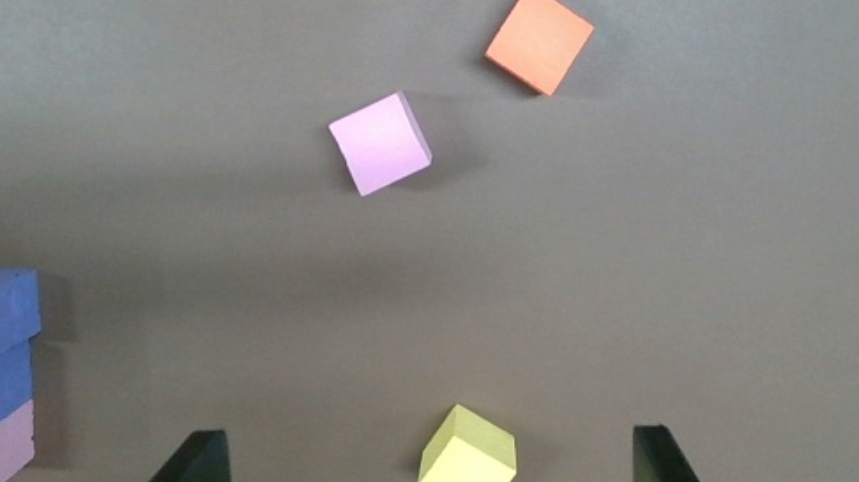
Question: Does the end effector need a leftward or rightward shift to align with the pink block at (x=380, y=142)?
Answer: left

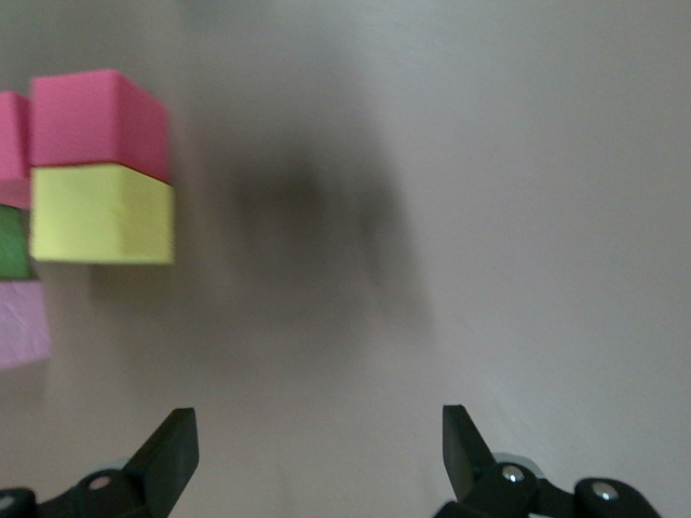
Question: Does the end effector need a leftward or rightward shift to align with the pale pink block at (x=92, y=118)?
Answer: left

